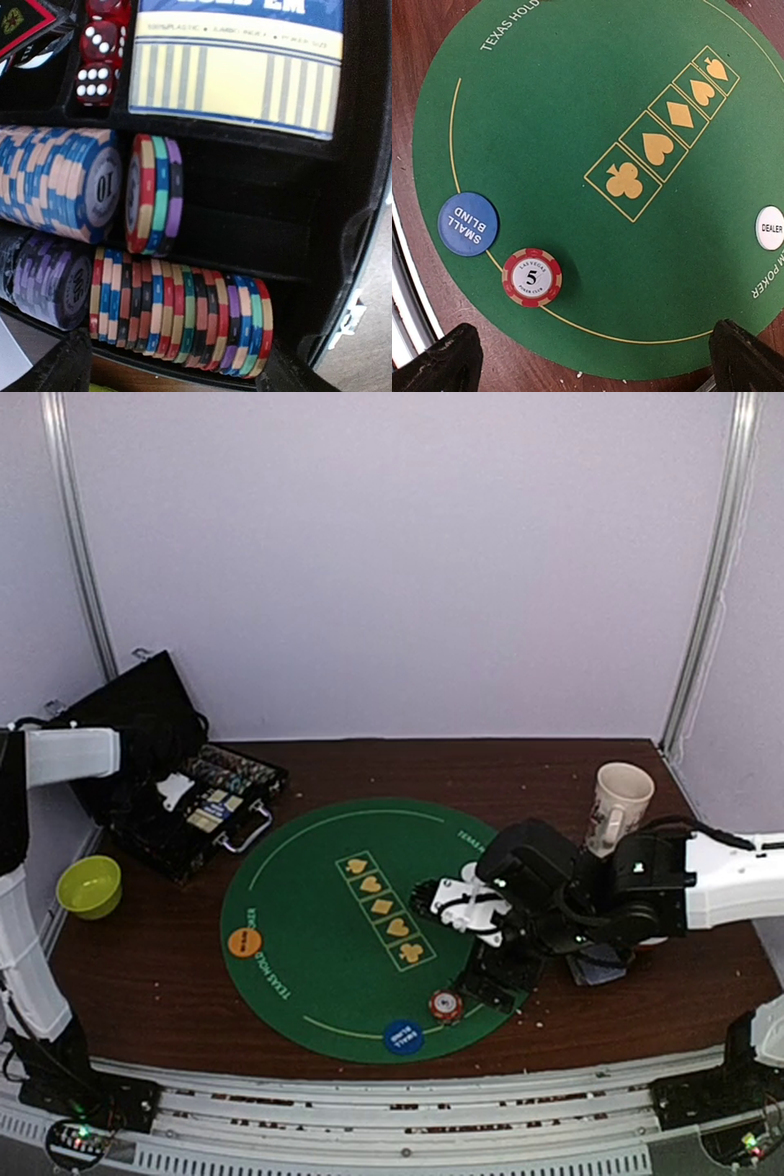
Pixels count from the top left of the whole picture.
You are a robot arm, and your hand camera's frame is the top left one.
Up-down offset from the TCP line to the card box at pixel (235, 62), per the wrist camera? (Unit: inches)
up by 3.7 inches
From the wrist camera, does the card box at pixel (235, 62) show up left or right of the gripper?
right
